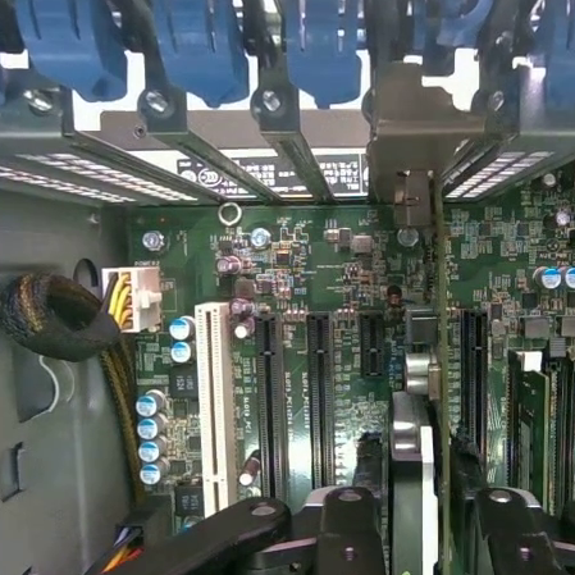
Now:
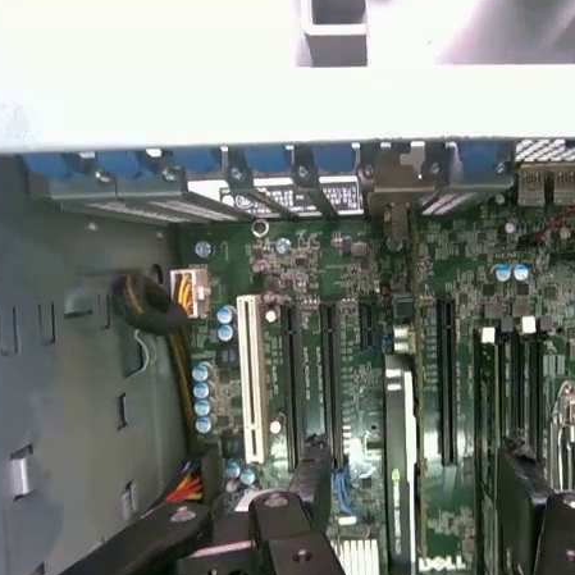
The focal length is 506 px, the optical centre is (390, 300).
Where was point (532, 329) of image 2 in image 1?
out of view
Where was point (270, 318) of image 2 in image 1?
[241, 333]
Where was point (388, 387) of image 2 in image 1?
[399, 442]
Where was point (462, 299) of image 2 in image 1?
[496, 311]
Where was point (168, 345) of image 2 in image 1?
[103, 368]
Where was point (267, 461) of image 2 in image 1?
hidden
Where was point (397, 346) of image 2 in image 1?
[412, 381]
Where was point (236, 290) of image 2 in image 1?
[197, 295]
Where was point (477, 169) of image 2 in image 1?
[566, 105]
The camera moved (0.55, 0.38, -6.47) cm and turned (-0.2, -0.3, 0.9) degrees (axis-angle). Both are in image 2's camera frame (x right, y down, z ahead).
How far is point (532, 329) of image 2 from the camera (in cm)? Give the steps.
In image 1: out of view, so can't triangulate
Estimated depth ~ 25.4 cm
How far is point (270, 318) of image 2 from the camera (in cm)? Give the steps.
In image 1: (241, 333)
Lens distortion: small
Corrected for the turn = (241, 333) rotated by (0.2, 0.3, -0.9) degrees = (244, 333)
Parallax in x = 244 - 270 = -26 px
Pixels from centre = 244 - 390 = -146 px
Depth = (focal length * move right - pixels from centre * move ahead) / parallax = (506 * 0.55 - (-146) * (-6.47)) / (-26) = (278.3 - 944.62) / (-26) = -666.32 / (-26) = 25.6 cm
